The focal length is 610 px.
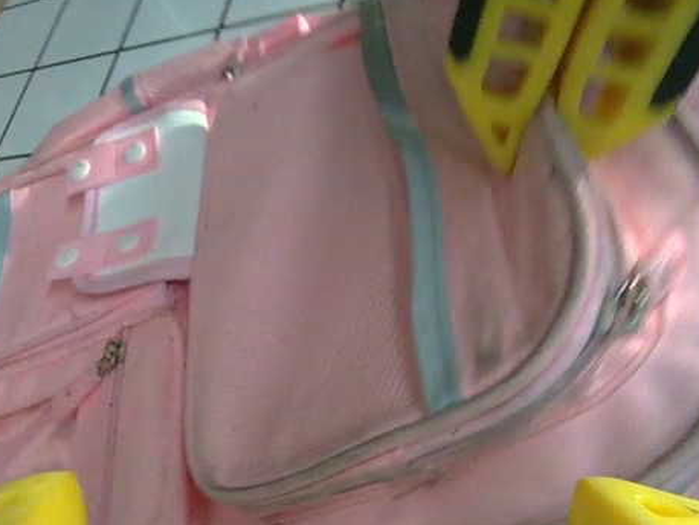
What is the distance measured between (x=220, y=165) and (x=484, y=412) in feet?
0.565

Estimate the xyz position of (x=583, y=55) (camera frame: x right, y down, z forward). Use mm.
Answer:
(53, -47, 141)

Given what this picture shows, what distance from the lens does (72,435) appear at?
233 millimetres

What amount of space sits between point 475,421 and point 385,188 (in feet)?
0.271

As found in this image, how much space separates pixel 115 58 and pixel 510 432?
469 mm

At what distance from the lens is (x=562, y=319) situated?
0.132 meters

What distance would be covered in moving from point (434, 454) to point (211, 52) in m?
0.300

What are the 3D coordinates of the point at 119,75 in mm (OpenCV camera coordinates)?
(-185, -151, 483)

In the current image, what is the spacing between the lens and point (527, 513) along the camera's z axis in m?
0.156

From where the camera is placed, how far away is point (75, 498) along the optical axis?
0.281 ft

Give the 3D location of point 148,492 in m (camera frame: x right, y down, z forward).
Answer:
(-0.071, 0.081, 0.206)

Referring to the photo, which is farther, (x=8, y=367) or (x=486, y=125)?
(x=8, y=367)

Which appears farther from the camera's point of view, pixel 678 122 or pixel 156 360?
pixel 156 360

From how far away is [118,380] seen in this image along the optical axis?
23.6 cm

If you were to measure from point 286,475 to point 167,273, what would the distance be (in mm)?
123

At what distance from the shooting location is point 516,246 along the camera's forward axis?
0.153 m

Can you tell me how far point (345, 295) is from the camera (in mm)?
184

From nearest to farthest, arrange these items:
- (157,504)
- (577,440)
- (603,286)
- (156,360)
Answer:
1. (603,286)
2. (577,440)
3. (157,504)
4. (156,360)

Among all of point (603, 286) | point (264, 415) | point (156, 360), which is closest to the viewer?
point (603, 286)

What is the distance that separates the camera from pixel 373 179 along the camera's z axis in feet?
0.656

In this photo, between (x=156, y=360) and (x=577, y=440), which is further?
(x=156, y=360)

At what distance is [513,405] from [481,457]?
0.030 meters

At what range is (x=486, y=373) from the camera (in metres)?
0.142
